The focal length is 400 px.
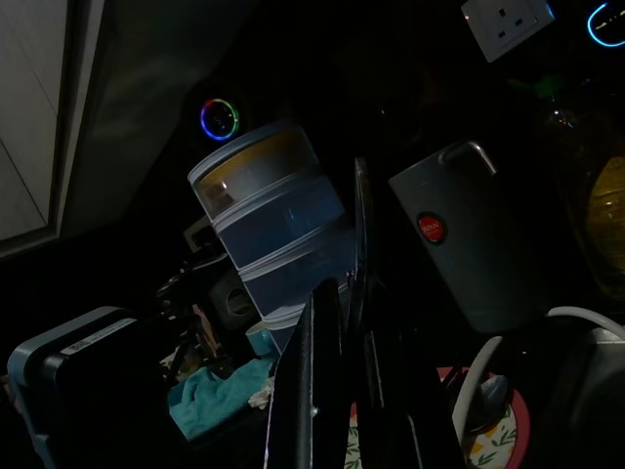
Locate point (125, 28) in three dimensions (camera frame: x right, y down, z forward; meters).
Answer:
(-0.264, -0.274, 0.559)

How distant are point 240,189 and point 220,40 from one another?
0.939 ft

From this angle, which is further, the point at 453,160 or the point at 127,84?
the point at 127,84

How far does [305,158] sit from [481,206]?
1.044 ft

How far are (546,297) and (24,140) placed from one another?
108.9 centimetres

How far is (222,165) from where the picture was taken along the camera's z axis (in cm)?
65.2

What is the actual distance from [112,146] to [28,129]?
18.2 centimetres

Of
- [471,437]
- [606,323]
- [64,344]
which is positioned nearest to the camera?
[64,344]

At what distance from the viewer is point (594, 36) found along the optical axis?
17.05 inches

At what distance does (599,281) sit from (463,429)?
10.41 inches

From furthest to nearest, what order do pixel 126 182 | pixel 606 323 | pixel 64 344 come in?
pixel 126 182 > pixel 606 323 > pixel 64 344

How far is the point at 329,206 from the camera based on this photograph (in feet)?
2.245

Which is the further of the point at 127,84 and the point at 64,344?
the point at 127,84

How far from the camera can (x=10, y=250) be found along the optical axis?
1.175 meters

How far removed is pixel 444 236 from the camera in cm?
48.8

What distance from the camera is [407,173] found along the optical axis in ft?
1.622

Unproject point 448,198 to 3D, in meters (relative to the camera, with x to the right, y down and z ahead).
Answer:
(0.163, -0.030, 0.472)

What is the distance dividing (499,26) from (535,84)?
105 millimetres

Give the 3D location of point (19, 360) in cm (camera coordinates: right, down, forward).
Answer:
(-11.4, 5.3, 15.3)

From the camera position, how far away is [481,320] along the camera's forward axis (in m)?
0.502

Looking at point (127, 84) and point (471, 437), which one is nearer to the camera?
point (471, 437)

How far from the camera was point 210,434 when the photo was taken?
2.106ft

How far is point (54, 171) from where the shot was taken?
0.919 meters
